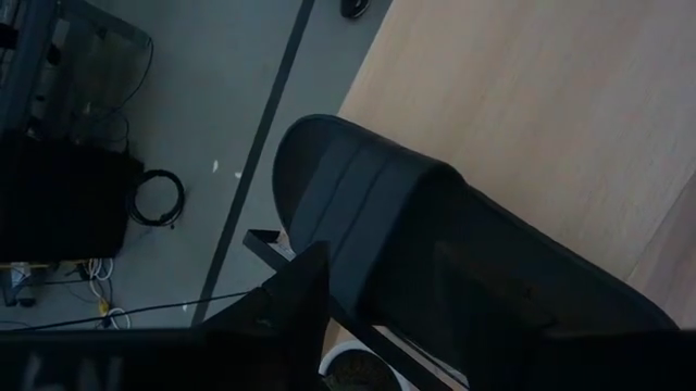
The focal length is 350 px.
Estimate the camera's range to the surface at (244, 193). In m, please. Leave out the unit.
1.66
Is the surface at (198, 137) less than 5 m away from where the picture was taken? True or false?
True.
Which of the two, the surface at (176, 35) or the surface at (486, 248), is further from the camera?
surface at (176, 35)
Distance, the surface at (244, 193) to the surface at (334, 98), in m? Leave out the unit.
0.62
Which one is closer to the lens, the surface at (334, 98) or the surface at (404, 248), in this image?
surface at (404, 248)
